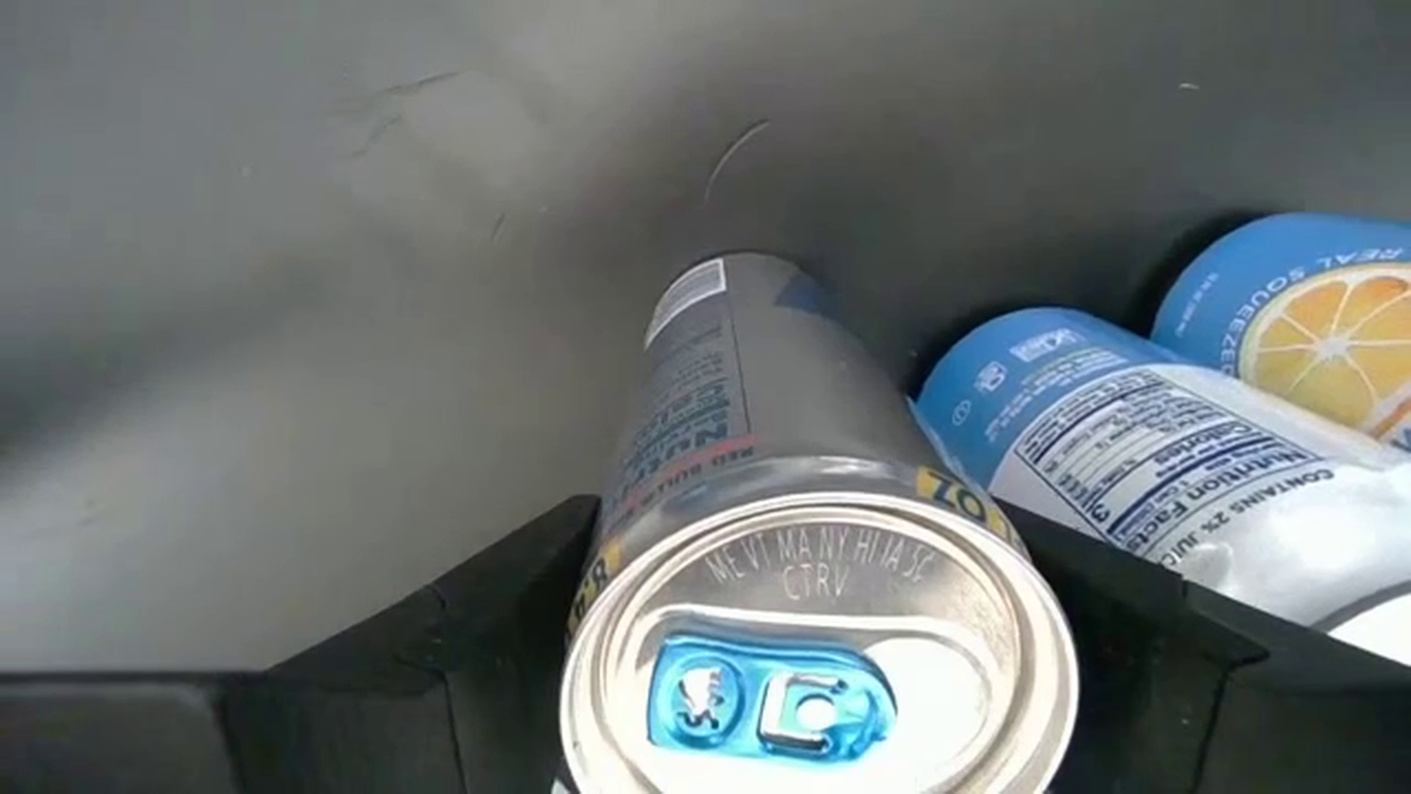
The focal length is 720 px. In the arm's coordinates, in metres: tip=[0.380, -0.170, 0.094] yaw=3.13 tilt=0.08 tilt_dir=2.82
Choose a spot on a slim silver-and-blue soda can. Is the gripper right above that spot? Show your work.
Slim silver-and-blue soda can: pixel (728, 420)
Spot straight below the gripper: (777, 529)
Offset right in the picture ≈ -0.009 m
Offset up in the picture ≈ 0.027 m
Picture right, in the arm's axes = (cos(yaw), sin(yaw)) = (cos(3.13), sin(3.13)) = (-1.000, 0.012)
Picture up, in the arm's axes = (-sin(yaw), cos(yaw)) = (-0.012, -1.000)
Move = offset right × picture right + offset up × picture up = -0.009 × (-1.000, 0.012) + 0.027 × (-0.012, -1.000) = (0.009, -0.027) m
Goal = tip + move = (0.380, -0.170) + (0.009, -0.027) = (0.389, -0.197) m
Length of the move = √(0.009² + (-0.027)²) = 0.028 m
Lined up (within 0.02 m)? 0.028 ≥ 0.02, so no
